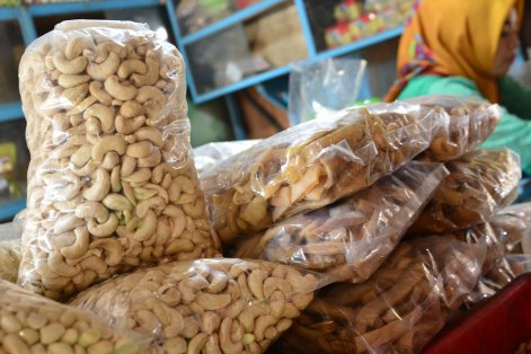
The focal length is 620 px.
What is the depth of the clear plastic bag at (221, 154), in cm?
132.5
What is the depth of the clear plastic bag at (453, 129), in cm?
105.7
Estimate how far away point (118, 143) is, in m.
0.758
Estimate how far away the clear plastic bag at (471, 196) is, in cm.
101.9
